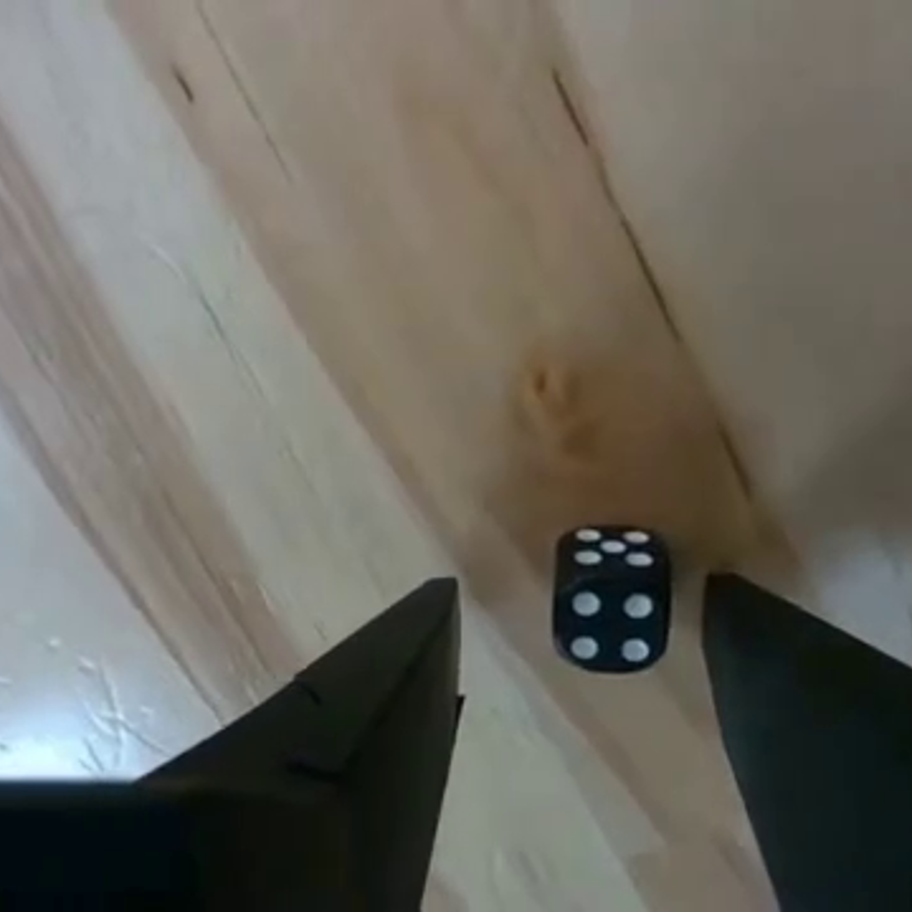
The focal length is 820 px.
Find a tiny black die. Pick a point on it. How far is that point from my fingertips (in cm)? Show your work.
Where the fingertips would meet: pixel (592, 607), depth ≈ 11.0 cm
Tiny black die: pixel (609, 601), depth ≈ 9.3 cm
Forward = object depth − fingertip depth = 9.3 − 11.0 = -1.7 cm
Right of the fingertips ≈ 0.0 cm
Down from the fingertips ≈ -0.4 cm
Straight-line distance = √(forward² + right² + down²) = √((-1.7)² + 0.0² + (-0.4)²) = 1.7 cm
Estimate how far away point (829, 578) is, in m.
0.10
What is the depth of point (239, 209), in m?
0.09
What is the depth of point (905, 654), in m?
0.10
